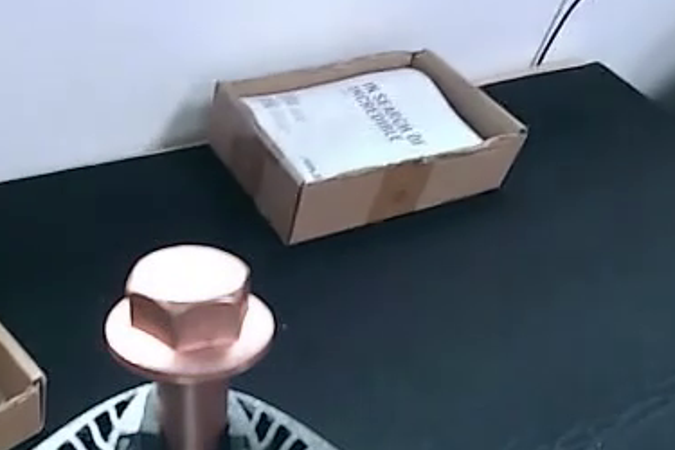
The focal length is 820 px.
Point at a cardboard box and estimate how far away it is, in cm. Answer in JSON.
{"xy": [306, 209], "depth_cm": 48.8}
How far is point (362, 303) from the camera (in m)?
0.493
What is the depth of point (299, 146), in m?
0.506
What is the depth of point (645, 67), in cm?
85.0
